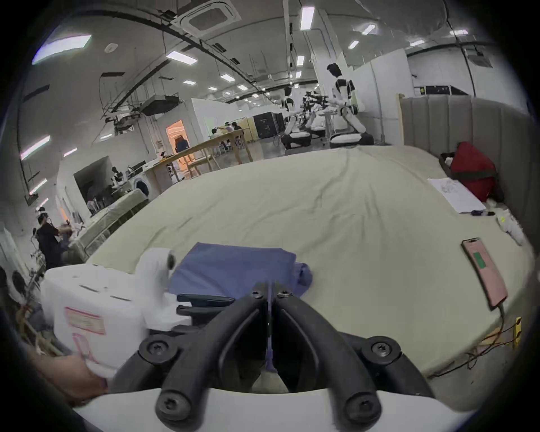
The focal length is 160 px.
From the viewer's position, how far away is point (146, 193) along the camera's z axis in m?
2.35

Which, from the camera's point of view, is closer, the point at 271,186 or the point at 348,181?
the point at 348,181

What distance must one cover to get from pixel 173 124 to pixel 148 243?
319.81 inches

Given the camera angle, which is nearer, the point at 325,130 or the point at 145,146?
the point at 325,130

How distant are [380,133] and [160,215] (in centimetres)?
377.1

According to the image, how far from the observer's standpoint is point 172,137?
6.25 m

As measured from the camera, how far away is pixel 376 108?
2277 millimetres

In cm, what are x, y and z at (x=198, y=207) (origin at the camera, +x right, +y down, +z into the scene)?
(-30.8, -3.7, 63.9)

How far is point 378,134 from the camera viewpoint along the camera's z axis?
2576mm

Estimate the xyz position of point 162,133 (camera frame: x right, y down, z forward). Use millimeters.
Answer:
(-5394, -4152, 6082)

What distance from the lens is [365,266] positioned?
0.23m

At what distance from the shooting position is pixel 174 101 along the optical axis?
16.459 ft

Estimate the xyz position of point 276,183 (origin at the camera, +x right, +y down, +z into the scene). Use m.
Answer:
(0.024, -0.132, 0.635)

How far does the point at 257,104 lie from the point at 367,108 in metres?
5.85

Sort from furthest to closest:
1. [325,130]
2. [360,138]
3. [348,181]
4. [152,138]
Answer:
1. [152,138]
2. [325,130]
3. [360,138]
4. [348,181]

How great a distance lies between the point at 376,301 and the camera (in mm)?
170

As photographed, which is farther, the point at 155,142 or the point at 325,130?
the point at 155,142

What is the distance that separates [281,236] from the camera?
0.35m

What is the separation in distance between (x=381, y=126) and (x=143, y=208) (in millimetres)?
3941

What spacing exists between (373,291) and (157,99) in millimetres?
7601

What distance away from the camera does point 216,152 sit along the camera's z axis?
21.216 feet

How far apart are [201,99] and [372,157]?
8.17 m

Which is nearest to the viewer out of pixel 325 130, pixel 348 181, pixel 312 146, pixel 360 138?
pixel 348 181
